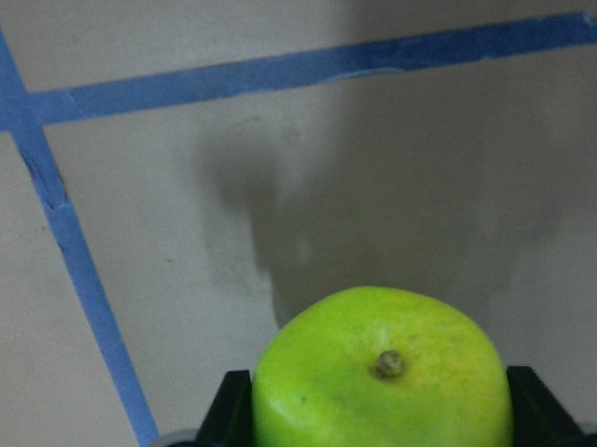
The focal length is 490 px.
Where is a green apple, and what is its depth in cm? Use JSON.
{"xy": [379, 374], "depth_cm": 13.4}
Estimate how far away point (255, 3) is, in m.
0.140
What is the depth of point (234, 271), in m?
0.175
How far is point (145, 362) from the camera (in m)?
0.190
